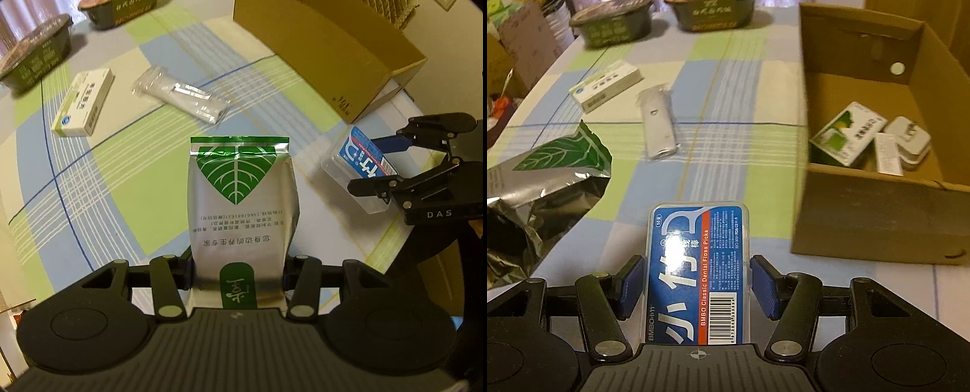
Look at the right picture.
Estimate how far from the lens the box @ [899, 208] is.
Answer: about 20.6 cm
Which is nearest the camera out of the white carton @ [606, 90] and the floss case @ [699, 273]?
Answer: the floss case
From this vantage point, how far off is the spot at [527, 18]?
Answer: about 97.6 cm
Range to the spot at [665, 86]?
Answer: about 48.9 cm
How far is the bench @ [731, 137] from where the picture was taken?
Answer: about 40.5 cm
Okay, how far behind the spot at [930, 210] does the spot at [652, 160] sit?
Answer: about 19.3 cm
